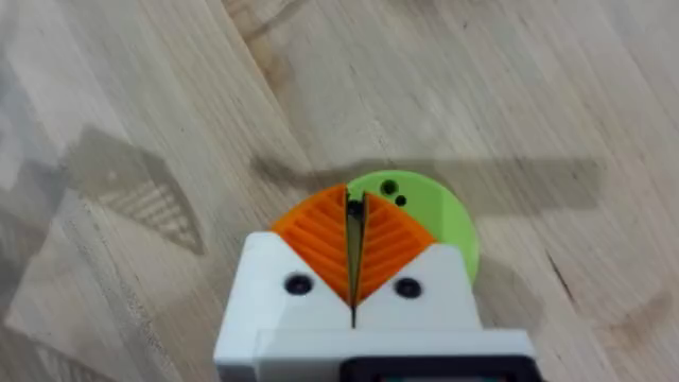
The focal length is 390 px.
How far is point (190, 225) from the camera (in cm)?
23.6
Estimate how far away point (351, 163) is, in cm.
23.0
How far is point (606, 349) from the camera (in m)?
0.217
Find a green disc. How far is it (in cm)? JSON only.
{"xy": [414, 191], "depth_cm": 20.7}
